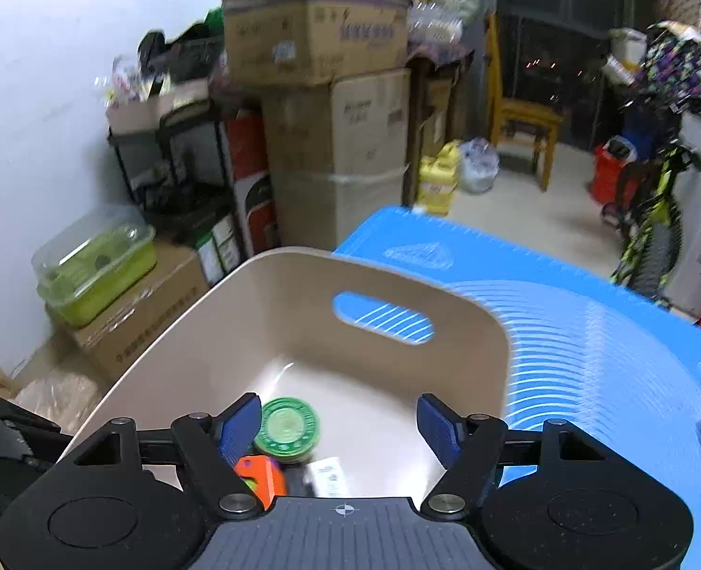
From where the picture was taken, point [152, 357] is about 7.8 inches away.
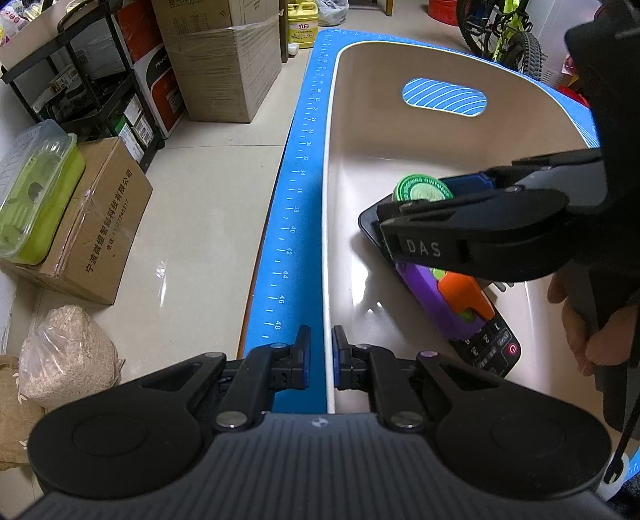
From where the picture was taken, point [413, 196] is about 8.0 inches away.
